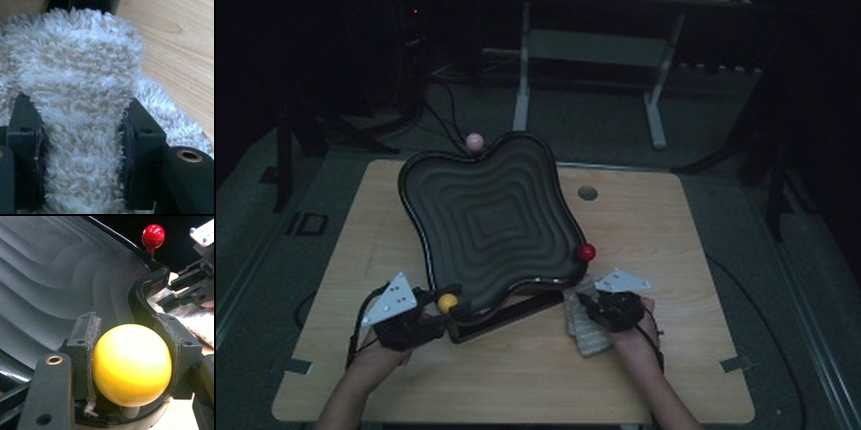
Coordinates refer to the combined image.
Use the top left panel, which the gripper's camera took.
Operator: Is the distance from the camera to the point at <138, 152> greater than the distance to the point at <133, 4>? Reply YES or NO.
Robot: NO
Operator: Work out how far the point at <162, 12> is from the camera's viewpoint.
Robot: 21.3 cm
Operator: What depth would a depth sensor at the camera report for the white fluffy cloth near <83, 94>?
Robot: 9.4 cm
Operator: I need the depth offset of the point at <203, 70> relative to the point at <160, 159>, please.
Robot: 10.6 cm
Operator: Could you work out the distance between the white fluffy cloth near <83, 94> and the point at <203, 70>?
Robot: 11.8 cm
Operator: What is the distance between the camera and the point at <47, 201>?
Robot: 8.3 cm
